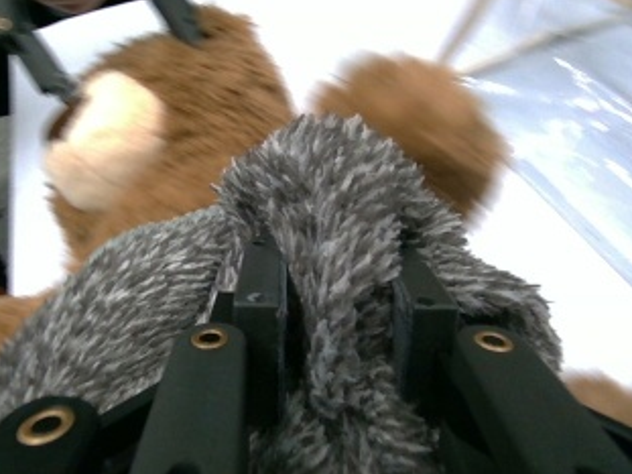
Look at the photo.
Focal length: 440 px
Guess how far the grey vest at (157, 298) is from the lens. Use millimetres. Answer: 94 mm
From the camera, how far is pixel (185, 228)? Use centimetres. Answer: 11.6 cm
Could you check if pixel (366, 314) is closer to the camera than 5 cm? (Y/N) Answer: N
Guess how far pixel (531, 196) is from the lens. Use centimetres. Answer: 27.1 cm
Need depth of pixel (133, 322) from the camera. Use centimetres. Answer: 9.0 cm
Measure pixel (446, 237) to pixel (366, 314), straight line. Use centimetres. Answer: 3.1 cm
